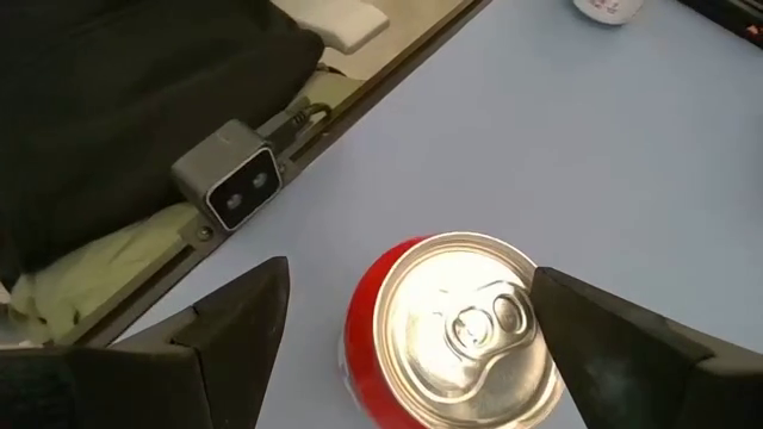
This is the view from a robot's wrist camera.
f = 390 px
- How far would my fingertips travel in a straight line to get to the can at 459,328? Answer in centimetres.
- 1.6 centimetres
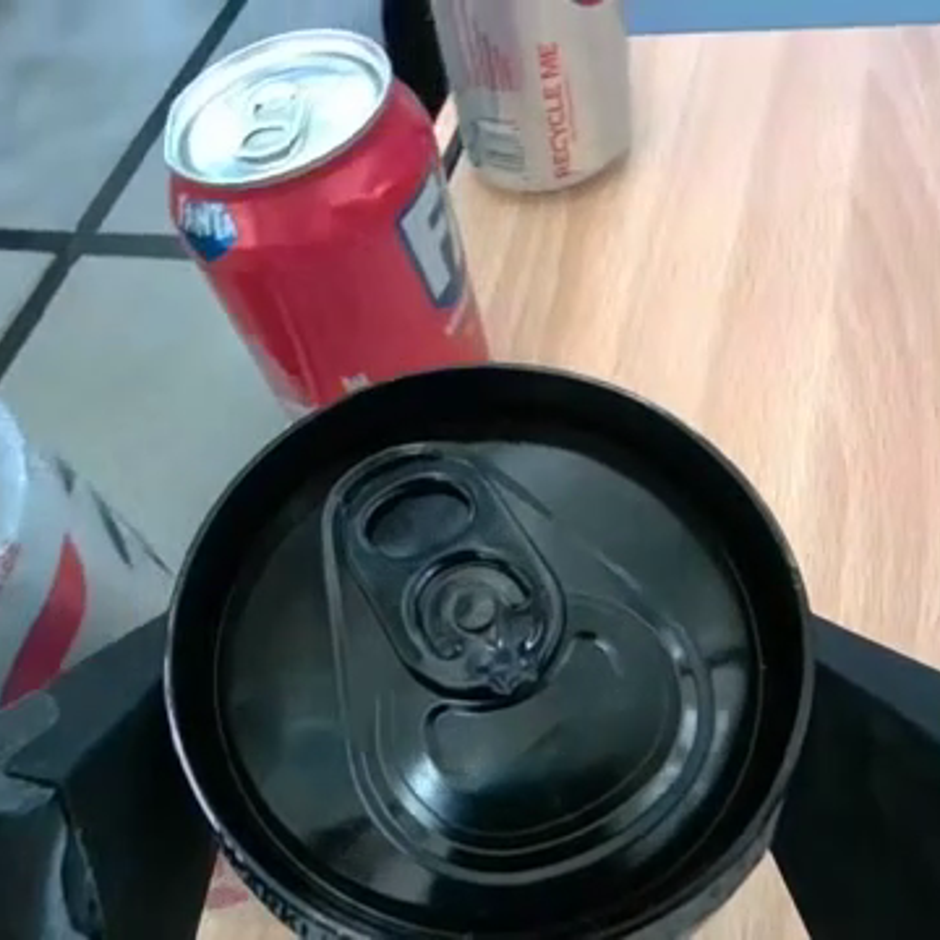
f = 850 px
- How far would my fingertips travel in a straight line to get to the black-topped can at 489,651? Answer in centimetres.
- 2.9 centimetres
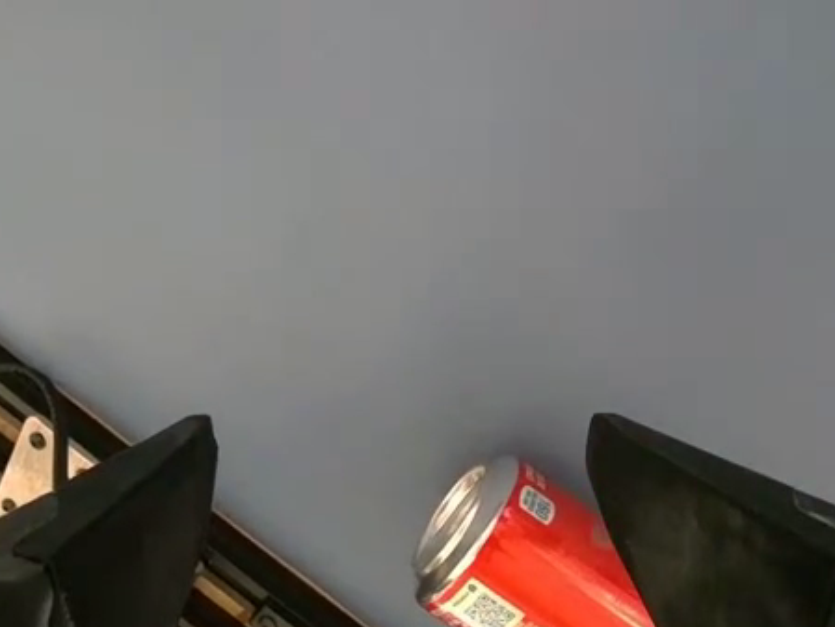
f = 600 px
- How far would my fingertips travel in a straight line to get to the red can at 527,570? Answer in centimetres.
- 8.6 centimetres
